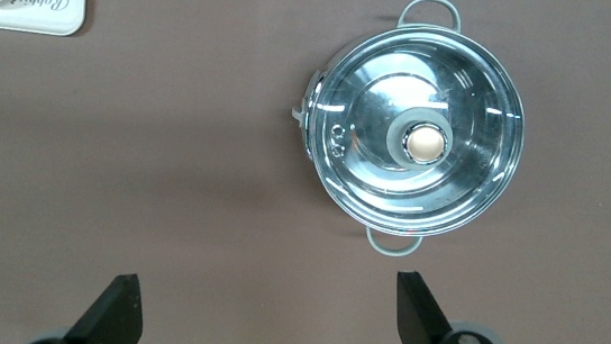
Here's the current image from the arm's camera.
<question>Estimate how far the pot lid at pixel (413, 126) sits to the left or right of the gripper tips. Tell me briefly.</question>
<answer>13.1 cm right, more or less.</answer>
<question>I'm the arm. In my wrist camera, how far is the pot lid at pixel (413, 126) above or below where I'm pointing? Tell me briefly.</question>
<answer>2.3 cm up.</answer>
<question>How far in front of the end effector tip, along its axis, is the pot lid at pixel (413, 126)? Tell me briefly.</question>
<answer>28.3 cm along the approach axis.</answer>
